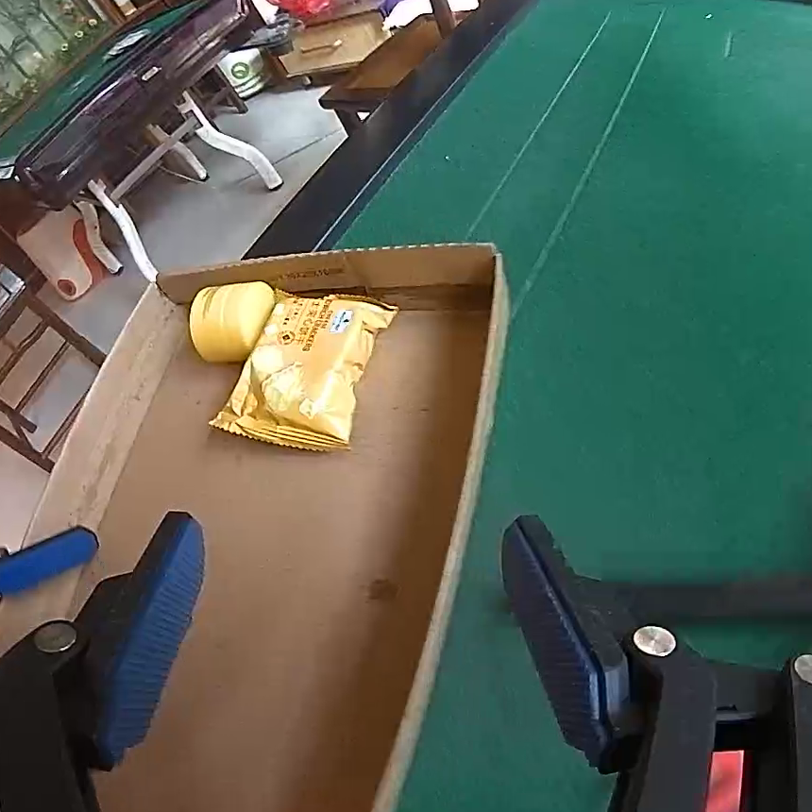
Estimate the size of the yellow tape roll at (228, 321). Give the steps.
Physical span ≈ 4.4 cm
Opposite edges: (205, 361), (244, 282)
Span in the image = √((244 - 205)² + (361 - 282)²) = 88 px
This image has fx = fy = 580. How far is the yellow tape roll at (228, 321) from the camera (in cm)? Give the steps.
Depth = focal length · physical span / span in the image = 580 · 4.4 / 88 = 29.0 cm
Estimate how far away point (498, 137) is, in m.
0.35
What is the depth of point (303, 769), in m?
0.17
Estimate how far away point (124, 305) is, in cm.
202.7
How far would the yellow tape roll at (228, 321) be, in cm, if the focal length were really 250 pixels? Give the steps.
Depth = focal length · physical span / span in the image = 250 · 4.4 / 88 = 12.5 cm
